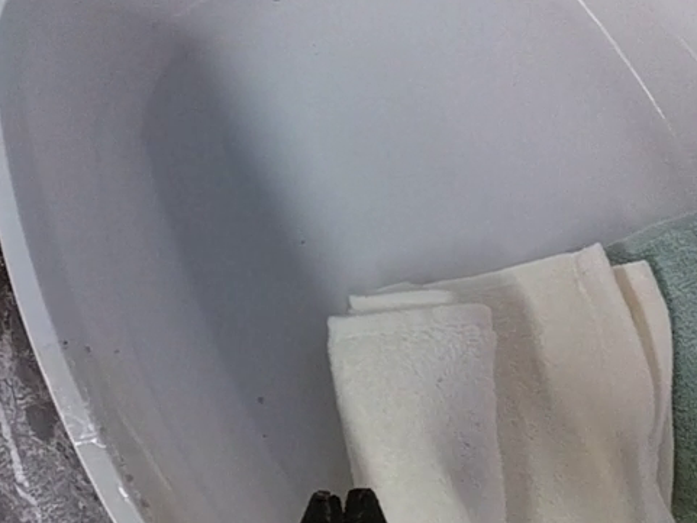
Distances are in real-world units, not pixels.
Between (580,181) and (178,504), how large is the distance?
192 mm

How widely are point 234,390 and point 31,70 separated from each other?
0.129 meters

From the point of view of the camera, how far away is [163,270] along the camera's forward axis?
17.0cm

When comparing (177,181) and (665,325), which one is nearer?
(665,325)

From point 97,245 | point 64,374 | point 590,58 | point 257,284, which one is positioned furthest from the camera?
point 590,58

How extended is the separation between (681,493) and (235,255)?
196mm

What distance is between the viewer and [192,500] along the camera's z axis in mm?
122

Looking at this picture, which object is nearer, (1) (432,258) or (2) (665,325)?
(2) (665,325)

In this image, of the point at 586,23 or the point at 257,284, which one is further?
the point at 586,23

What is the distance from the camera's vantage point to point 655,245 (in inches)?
6.09

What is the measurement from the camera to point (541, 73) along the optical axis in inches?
7.98

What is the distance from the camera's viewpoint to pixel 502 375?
155 millimetres

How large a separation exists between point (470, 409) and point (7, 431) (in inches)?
7.18

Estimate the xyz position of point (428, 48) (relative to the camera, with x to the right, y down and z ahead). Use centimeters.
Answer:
(3.5, -9.3, 20.1)

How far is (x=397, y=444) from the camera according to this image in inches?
5.51

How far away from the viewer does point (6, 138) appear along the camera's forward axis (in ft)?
0.356

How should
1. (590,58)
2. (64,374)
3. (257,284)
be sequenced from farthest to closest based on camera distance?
(590,58) > (257,284) > (64,374)

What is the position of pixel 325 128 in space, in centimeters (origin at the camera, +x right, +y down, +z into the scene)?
(-0.9, -5.3, 19.2)

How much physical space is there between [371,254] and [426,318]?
45 mm

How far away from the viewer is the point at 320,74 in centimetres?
19.5

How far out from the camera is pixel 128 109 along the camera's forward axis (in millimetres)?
176

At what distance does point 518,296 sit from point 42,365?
14.6 cm

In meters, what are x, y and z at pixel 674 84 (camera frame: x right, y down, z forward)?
(0.154, -0.083, 0.189)
